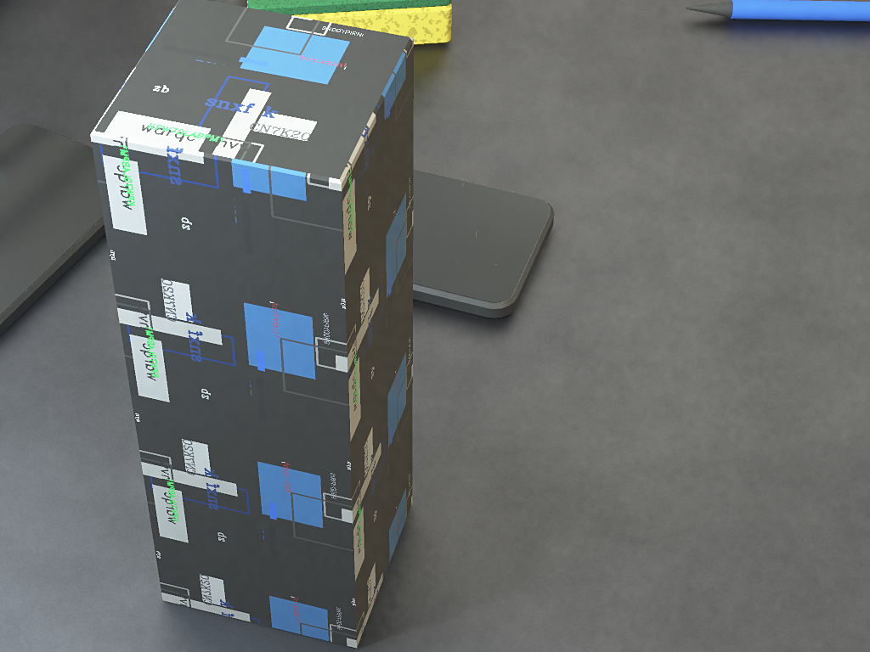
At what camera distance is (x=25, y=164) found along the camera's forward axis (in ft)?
2.592

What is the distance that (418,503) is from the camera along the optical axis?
0.673 metres

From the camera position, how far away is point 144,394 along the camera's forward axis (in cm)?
56.4

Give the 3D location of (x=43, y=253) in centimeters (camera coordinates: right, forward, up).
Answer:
(-15.8, 75.1, 2.9)

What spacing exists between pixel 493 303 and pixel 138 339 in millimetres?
217

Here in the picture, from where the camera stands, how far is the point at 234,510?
1.943ft

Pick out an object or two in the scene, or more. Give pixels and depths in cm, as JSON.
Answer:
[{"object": "box", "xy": [267, 307], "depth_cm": 52.2}]

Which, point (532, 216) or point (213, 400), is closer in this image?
point (213, 400)

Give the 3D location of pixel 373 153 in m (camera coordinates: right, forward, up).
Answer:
(-0.017, 0.507, 0.047)

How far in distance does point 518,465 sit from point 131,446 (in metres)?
0.144

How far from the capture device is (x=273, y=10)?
841 millimetres

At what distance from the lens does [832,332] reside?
73.6 cm

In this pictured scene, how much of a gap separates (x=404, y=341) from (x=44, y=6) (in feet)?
1.211

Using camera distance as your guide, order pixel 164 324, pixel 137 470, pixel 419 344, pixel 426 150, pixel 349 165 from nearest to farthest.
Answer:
1. pixel 349 165
2. pixel 164 324
3. pixel 137 470
4. pixel 419 344
5. pixel 426 150

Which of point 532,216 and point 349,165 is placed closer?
point 349,165

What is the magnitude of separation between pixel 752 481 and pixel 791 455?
0.021 metres

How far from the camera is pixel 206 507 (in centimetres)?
59.5

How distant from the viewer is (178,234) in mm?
511
